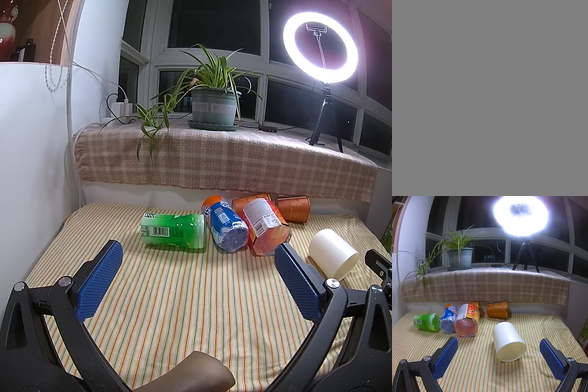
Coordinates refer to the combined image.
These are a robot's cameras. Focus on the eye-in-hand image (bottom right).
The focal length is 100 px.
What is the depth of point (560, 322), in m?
0.38
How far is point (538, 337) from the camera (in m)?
0.31
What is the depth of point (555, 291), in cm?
40.8
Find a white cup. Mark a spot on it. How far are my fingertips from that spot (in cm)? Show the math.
Where the fingertips would meet: at (499, 335), depth ≈ 12.9 cm
White cup: at (508, 341), depth ≈ 21.3 cm
Forward = object depth - fingertip depth = 21.3 - 12.9 = 8.4 cm
Right of the fingertips ≈ 2.0 cm
Down from the fingertips ≈ 3.7 cm
Total distance = sqrt(forward^2 + right^2 + down^2) = sqrt(8.4^2 + 2.0^2 + 3.7^2) = 9.4 cm
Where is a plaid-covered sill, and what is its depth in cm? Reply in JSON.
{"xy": [484, 284], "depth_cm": 39.8}
